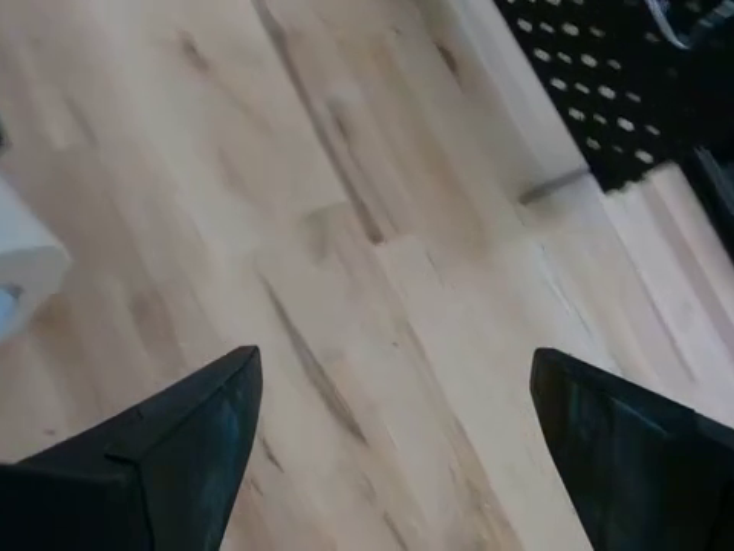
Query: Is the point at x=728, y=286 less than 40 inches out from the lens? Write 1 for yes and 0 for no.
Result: 1
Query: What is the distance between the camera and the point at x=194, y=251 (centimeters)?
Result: Around 24.0 centimeters.
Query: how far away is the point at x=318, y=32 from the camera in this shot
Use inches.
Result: It's roughly 12.6 inches from the lens.
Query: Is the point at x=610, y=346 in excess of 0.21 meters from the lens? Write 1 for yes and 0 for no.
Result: 1
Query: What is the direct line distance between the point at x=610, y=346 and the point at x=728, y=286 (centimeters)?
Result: Straight line: 18.4 centimeters.
